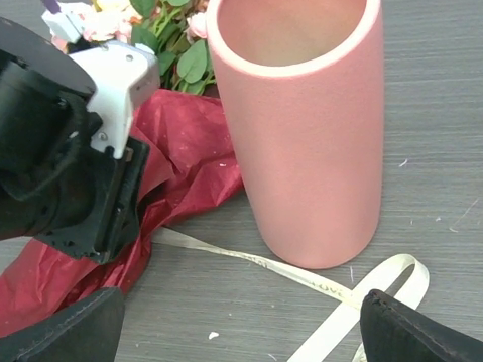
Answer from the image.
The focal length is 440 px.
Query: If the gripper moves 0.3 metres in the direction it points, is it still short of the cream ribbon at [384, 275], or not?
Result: No
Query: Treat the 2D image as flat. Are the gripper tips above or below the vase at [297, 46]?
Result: In the 2D image, the gripper tips are below the vase at [297, 46].
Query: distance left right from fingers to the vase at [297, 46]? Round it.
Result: In the left-right direction, the vase at [297, 46] is displaced from the claw by 4 centimetres right.
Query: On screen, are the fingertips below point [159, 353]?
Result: No.
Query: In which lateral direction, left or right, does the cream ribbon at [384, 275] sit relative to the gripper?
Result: Relative to my fingers, the cream ribbon at [384, 275] is on my right.
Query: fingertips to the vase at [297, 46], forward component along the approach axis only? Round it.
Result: In the gripper's forward direction, the gap from the tips to the vase at [297, 46] measures 19 centimetres.
